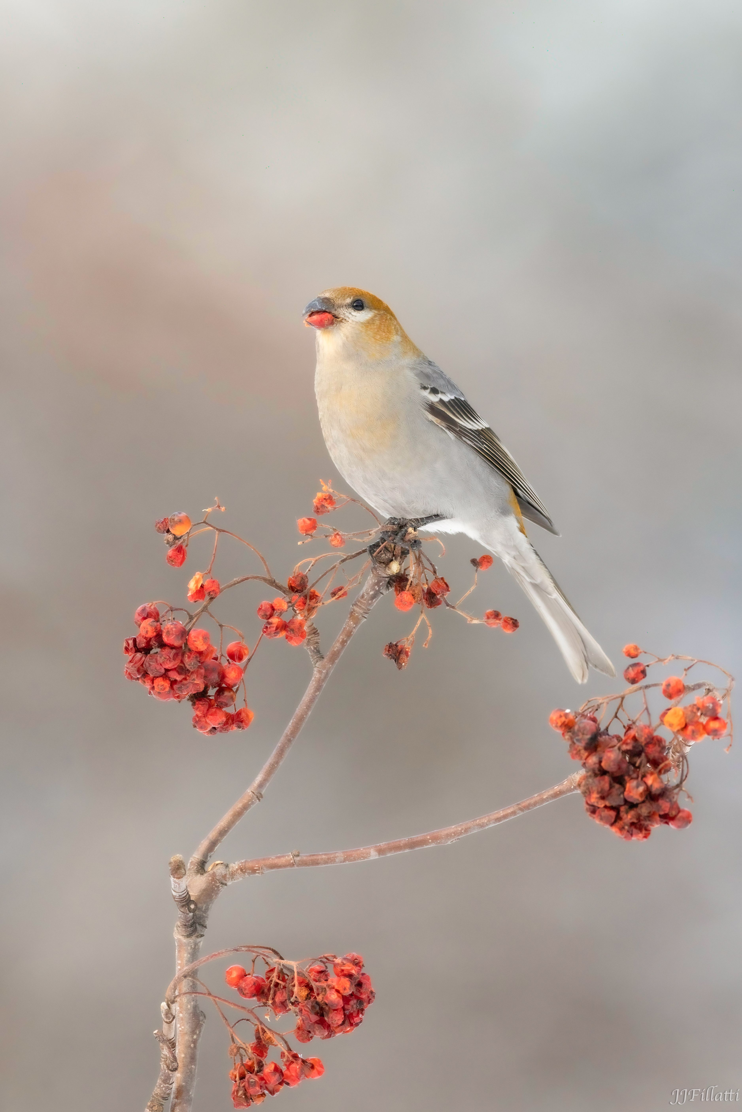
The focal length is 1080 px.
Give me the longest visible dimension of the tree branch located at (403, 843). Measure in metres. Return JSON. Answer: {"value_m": 0.138}
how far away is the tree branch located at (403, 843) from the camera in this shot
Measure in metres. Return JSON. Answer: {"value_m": 0.416}
